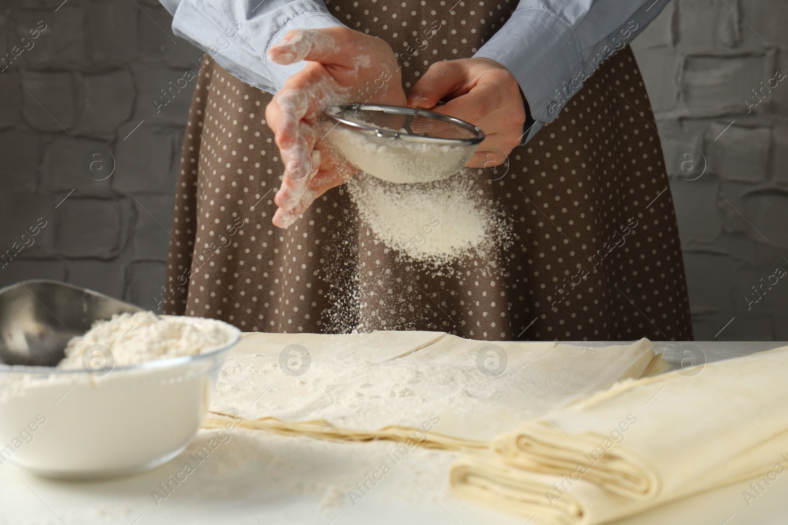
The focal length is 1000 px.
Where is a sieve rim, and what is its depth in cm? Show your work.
Position in the image: (400, 135)
Edges: (325, 111), (483, 137)
Apparent size = √((483 − 325)² + (137 − 111)²) = 160 px
Physical size ≈ 11.8 cm
Distance from the camera = focal length × physical size / apparent size = 1000 × 11.8 / 160 = 73.8 cm
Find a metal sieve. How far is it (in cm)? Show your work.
Position in the image: (404, 140)
Edges: (329, 132), (474, 151)
Apparent size = √((474 − 329)² + (151 − 132)²) = 146 px
Physical size ≈ 11.0 cm
Distance from the camera = focal length × physical size / apparent size = 1000 × 11.0 / 146 = 75.3 cm
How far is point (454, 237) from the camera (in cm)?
92.5
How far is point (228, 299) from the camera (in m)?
1.027
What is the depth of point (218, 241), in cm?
101.1
